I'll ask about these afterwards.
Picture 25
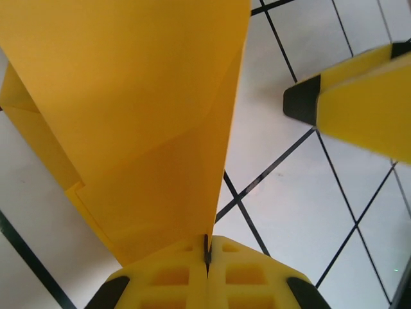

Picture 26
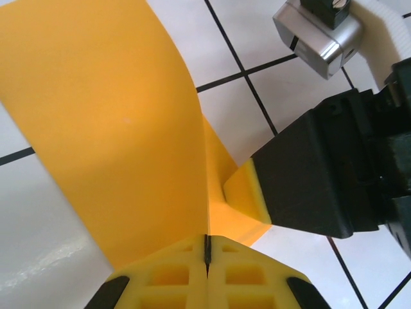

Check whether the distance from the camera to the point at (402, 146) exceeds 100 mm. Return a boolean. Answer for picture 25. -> False
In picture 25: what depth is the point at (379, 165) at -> The point at (379, 165) sits about 263 mm away.
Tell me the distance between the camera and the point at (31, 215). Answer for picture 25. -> I'd estimate 102 mm.
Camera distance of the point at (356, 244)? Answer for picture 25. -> About 227 mm from the camera.
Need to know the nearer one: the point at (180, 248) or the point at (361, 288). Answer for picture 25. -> The point at (180, 248), it seems.
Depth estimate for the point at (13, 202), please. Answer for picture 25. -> I'd say 100 mm.
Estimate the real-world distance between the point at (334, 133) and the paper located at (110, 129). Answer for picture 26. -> approx 120 mm
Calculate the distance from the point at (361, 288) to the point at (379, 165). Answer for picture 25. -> Somewhere around 123 mm.
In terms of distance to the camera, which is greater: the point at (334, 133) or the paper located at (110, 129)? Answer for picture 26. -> The more distant is the paper located at (110, 129).
